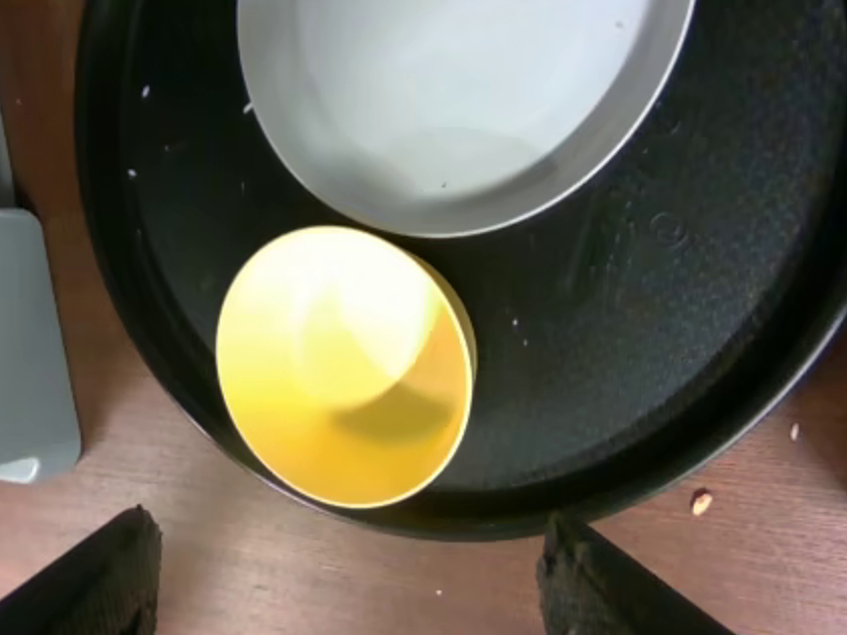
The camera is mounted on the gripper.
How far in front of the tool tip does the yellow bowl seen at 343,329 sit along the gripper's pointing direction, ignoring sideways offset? 8.3 inches from the fingertips.
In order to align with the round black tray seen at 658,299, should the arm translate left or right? It's right for the round black tray seen at 658,299.
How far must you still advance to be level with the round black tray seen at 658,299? About 6.3 inches along the axis.
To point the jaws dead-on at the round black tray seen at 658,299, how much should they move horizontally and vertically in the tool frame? Aligning the claw with the round black tray seen at 658,299 in gripper coordinates takes 4.7 inches to the right and 1.3 inches down.
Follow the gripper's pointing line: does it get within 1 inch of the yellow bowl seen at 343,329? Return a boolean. false
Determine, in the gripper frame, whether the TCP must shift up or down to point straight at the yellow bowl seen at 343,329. To aim directly at the yellow bowl seen at 343,329, the end effector must shift, in its own frame, down.
